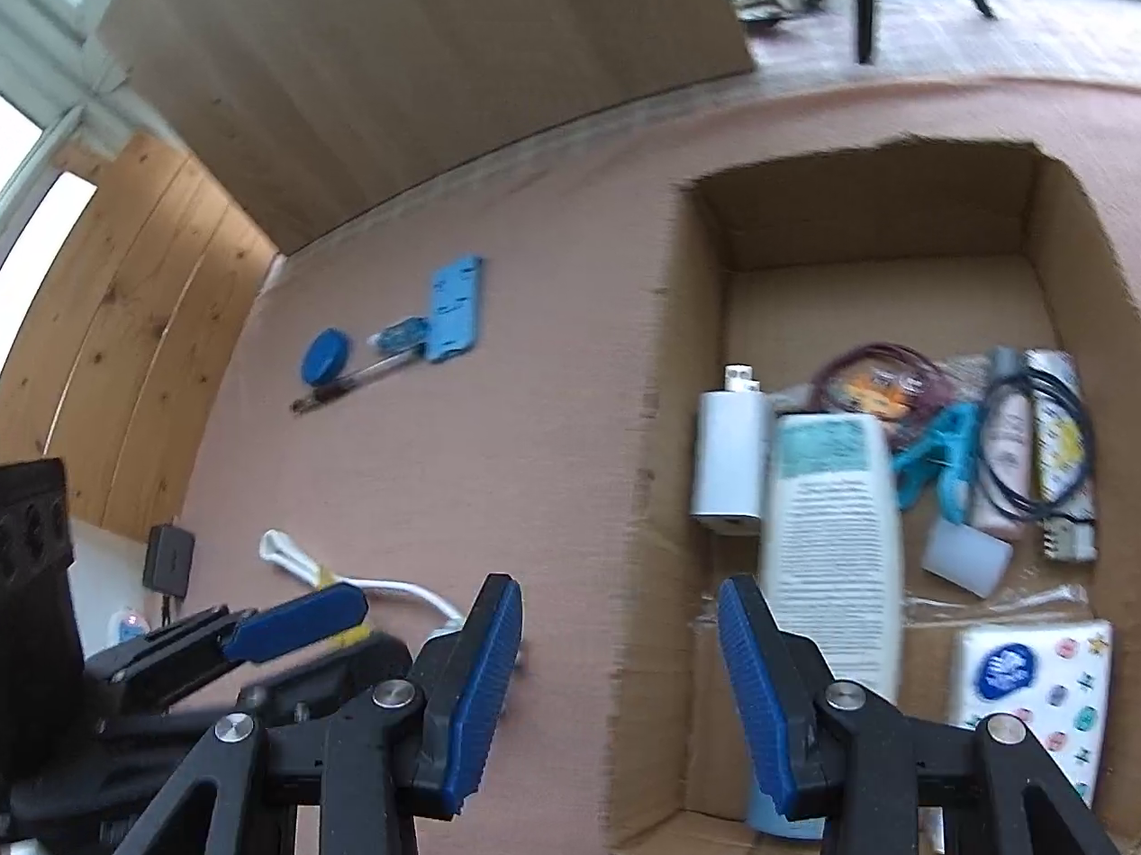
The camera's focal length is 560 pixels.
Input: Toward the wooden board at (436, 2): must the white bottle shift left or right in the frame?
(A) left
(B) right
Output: A
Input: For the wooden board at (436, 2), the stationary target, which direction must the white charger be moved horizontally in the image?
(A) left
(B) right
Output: A
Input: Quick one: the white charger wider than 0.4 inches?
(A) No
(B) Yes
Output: B
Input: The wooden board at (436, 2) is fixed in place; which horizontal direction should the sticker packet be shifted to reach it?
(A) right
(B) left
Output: B
